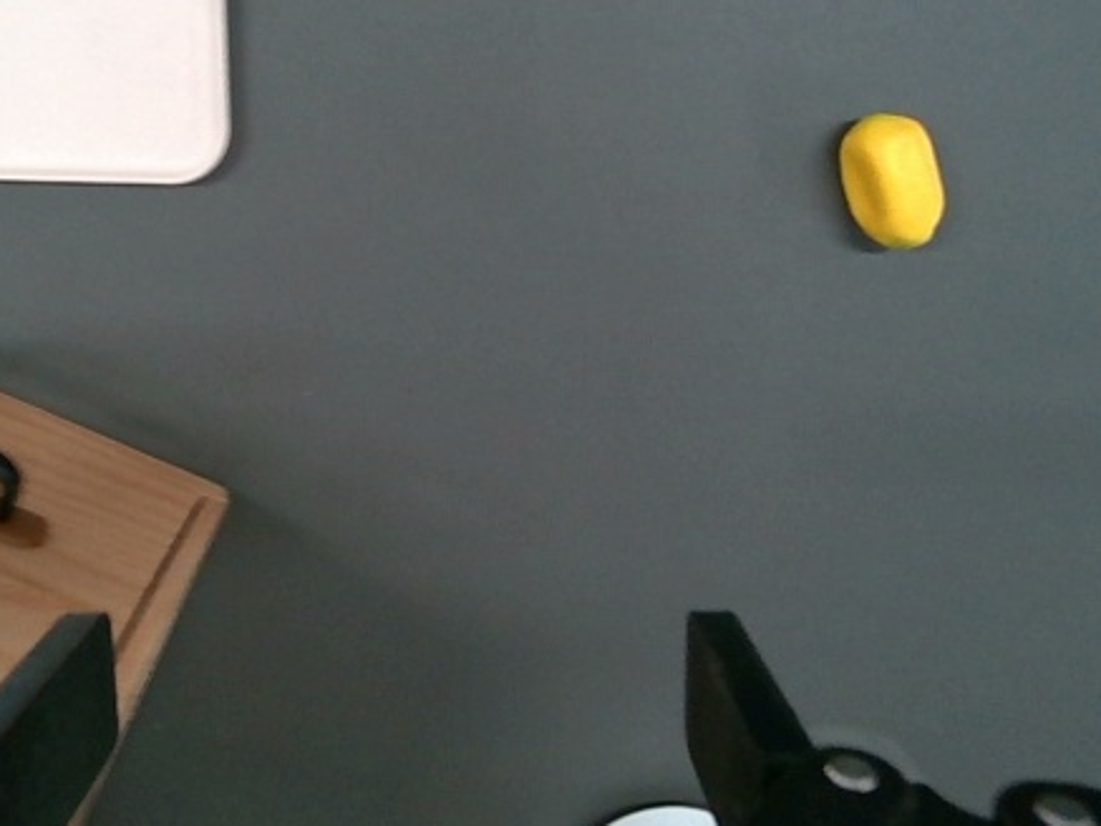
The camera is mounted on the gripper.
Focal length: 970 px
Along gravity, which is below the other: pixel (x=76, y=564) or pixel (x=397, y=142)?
Pixel (x=397, y=142).
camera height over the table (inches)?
About 23.1 in.
